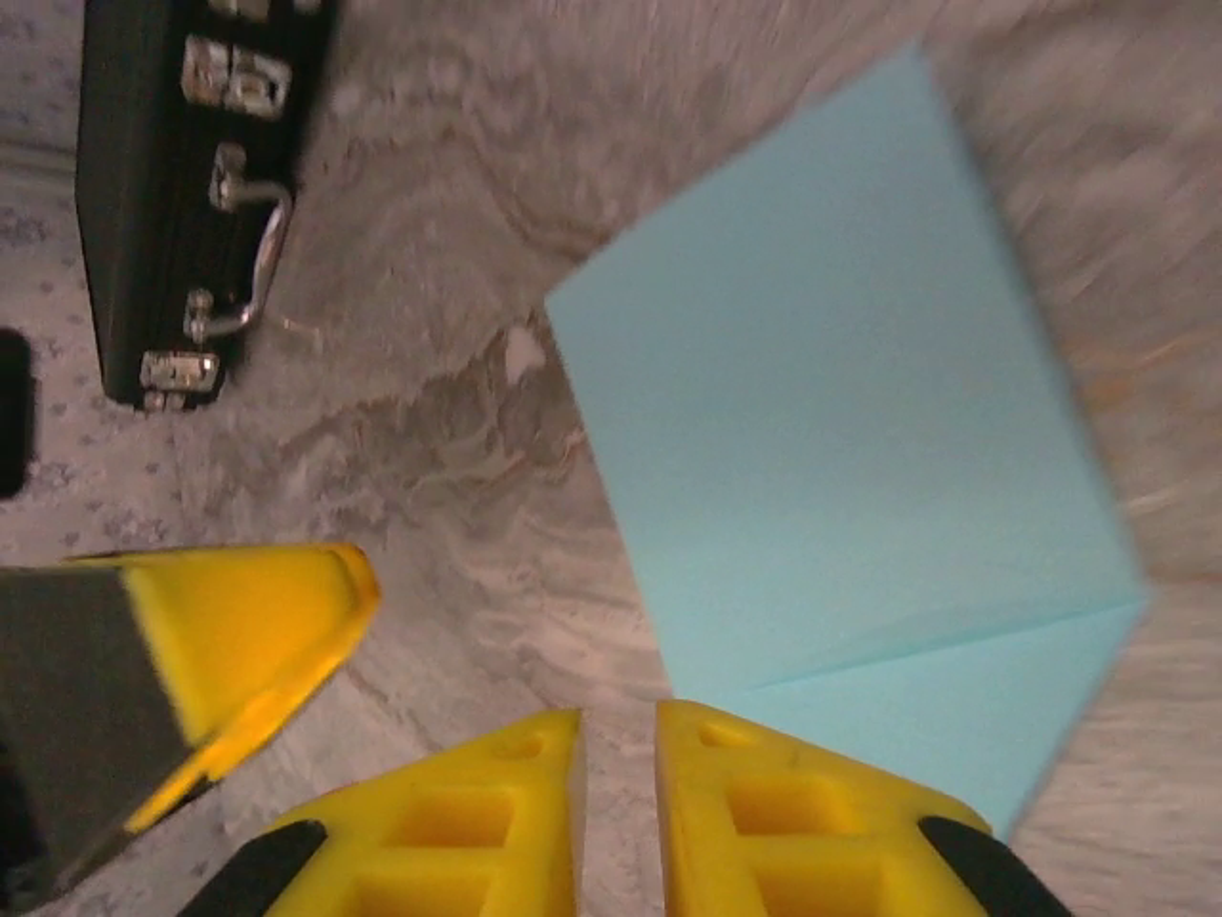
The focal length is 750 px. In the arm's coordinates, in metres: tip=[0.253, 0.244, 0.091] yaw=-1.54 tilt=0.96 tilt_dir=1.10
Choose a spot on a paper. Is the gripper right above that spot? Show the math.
Paper: at (854, 478)
Going straight down, the gripper lands at: (933, 629)
Gap right in the picture: about -0.016 m
Gap up in the picture: about 0.029 m
Picture right, in the arm's axes = (cos(yaw), sin(yaw)) = (cos(-1.54), sin(-1.54)) = (0.031, -1.000)
Picture up, in the arm's axes = (-sin(yaw), cos(yaw)) = (1.000, 0.031)
Move = gap right * picture right + gap up * picture up = -0.016 * (0.031, -1.000) + 0.029 * (1.000, 0.031) = (0.029, 0.017) m
New position = tip + move = (0.253, 0.244) + (0.029, 0.017) = (0.282, 0.261) m
Length of the move = sqrt(0.029^2 + 0.017^2) = 0.034 m
Lined up (within 0.02 m)? 0.034 >= 0.02, so no
